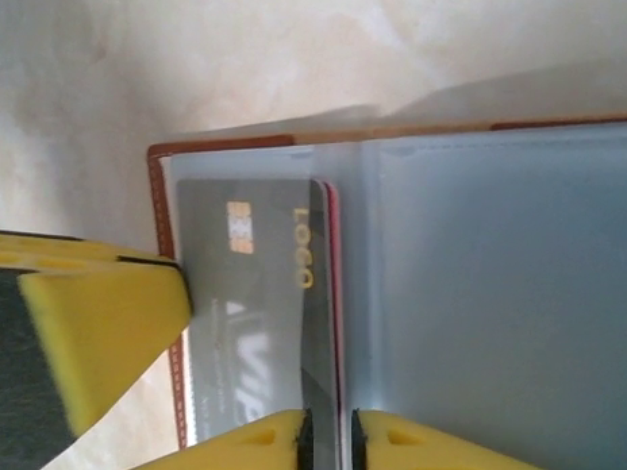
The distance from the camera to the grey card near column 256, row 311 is 11.0 cm.
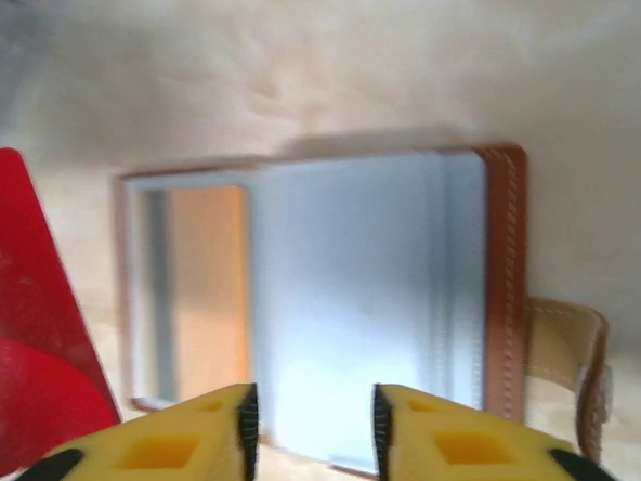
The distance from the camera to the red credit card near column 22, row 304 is 10.6 cm.
